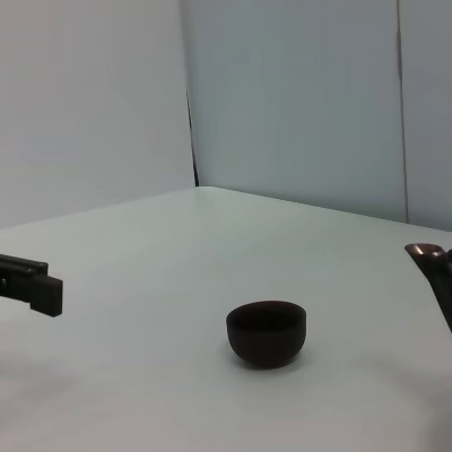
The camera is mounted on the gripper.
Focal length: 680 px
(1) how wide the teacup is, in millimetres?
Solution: 49
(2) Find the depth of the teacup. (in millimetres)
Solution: 455
